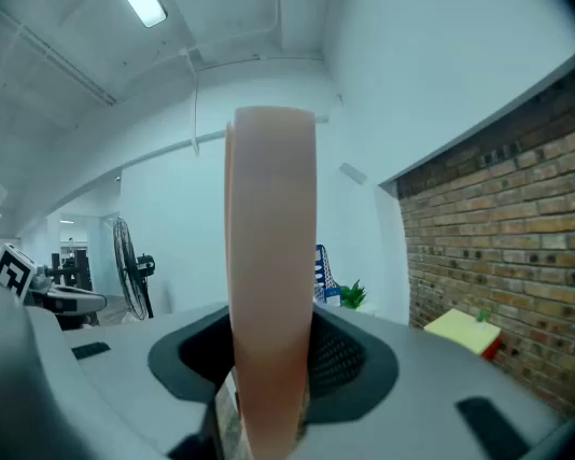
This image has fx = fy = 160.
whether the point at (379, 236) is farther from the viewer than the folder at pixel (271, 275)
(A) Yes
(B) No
A
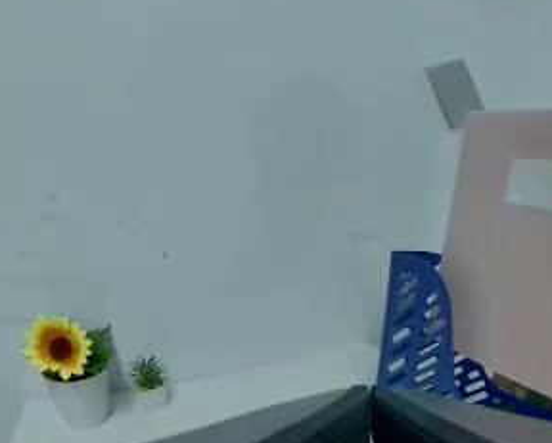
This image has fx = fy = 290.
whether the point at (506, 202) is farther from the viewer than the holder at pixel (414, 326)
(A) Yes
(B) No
B
